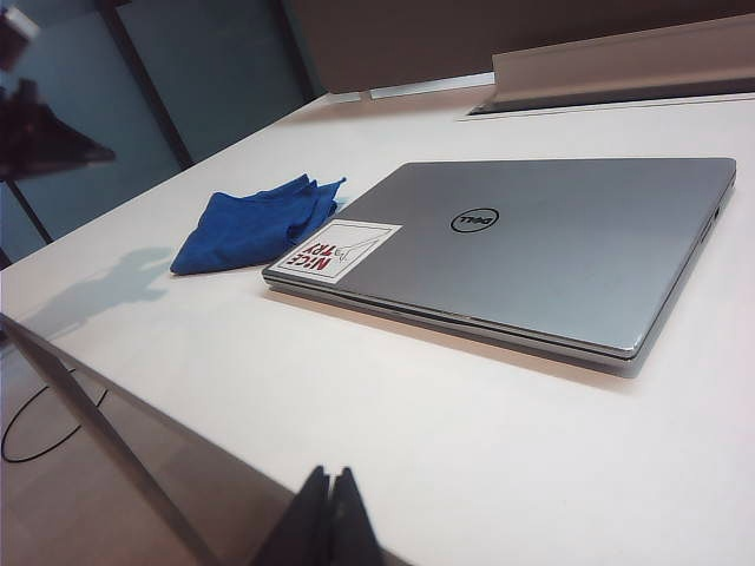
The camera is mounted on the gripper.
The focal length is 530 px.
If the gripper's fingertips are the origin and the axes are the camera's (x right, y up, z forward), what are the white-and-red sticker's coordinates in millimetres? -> (-26, 72, 387)
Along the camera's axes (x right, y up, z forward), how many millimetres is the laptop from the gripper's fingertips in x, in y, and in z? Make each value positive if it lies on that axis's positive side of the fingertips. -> (127, 52, 266)
